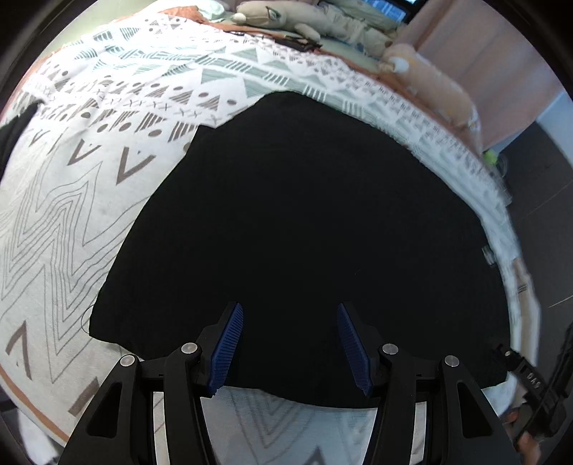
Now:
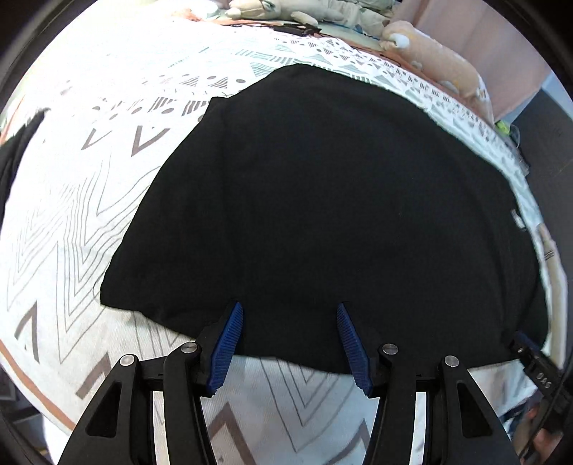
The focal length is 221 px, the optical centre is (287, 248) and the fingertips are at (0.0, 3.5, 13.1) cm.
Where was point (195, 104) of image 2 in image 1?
[183, 127]
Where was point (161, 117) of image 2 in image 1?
[148, 140]
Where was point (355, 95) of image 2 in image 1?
[344, 131]
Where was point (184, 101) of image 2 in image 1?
[173, 123]
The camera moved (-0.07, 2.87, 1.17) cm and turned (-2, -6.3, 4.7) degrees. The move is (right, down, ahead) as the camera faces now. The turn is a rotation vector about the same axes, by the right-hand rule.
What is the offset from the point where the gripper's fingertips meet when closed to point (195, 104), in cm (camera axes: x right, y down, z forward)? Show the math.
Same point in image 1: (183, 127)
Lens distortion: too large to triangulate
Estimated depth ≈ 18.1 cm
Right of the camera ≈ -9.6 cm
Down from the camera ≈ -15.2 cm
From the fingertips = (right, down, depth) - fingertips = (-9.6, -15.2, 18.1) - (0.0, 3.5, 13.1) = (-9.6, -18.7, 5.0) cm
If I closed now, would that point be between the fingertips? no
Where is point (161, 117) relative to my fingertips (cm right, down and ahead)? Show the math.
Same point in image 1: (148, 140)
Lens distortion: too large to triangulate
Estimated depth ≈ 16.3 cm
Right of the camera ≈ -12.4 cm
Down from the camera ≈ -13.0 cm
From the fingertips = (right, down, depth) - fingertips = (-12.4, -13.0, 16.3) - (0.0, 3.5, 13.1) = (-12.4, -16.5, 3.2) cm
If I closed now, would that point be between the fingertips? no
